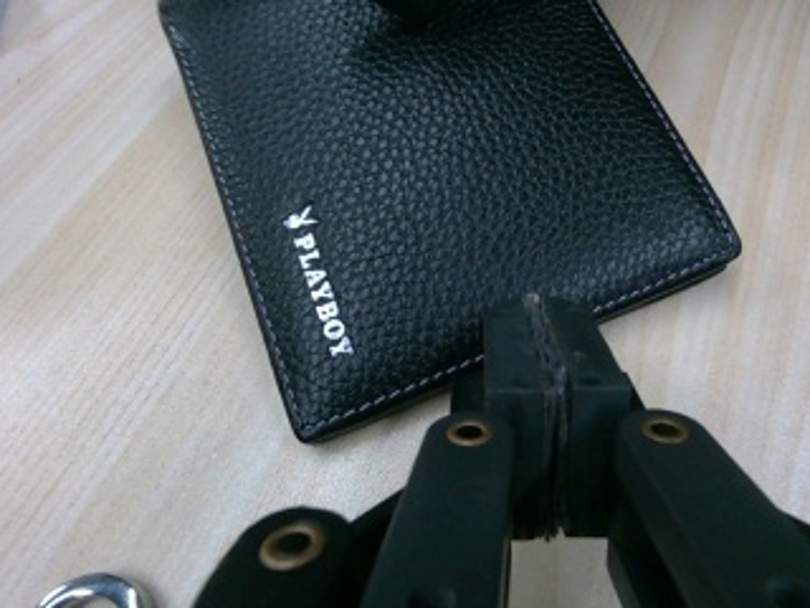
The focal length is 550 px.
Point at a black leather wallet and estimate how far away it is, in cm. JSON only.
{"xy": [454, 163], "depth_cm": 12.0}
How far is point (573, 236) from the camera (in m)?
0.11
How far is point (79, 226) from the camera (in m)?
0.13
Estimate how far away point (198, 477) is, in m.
0.11
